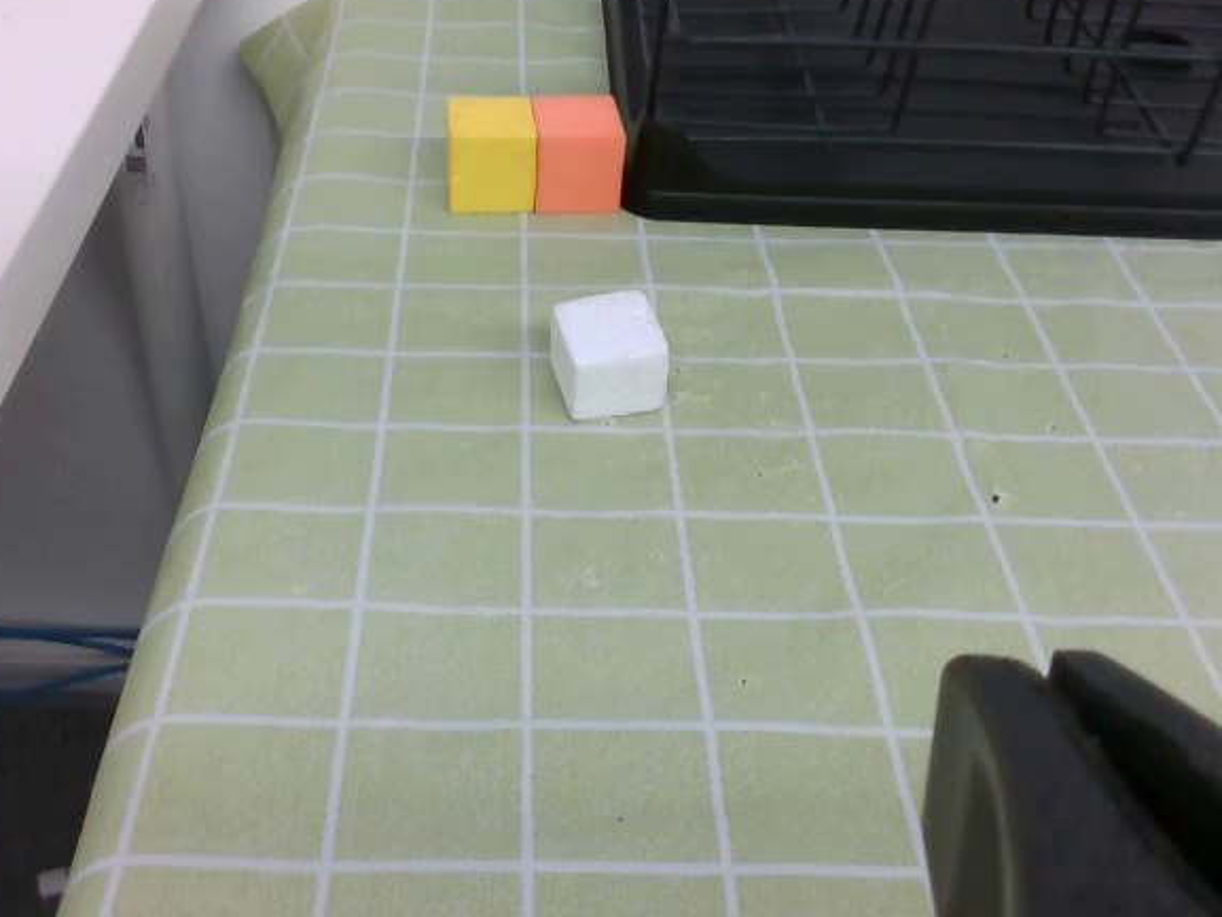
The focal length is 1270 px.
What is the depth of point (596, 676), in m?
0.346
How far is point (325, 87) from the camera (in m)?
0.609
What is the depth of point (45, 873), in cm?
108.7
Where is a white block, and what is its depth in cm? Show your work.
Pixel: (608, 344)
Edge pixels: (601, 294), (618, 414)
Size in pixels = √((618 - 601)² + (414 - 294)²) = 121 px
Actual size ≈ 4.1 cm
Depth = focal length · actual size / size in pixels = 1270 · 4.1 / 121 = 43.0 cm
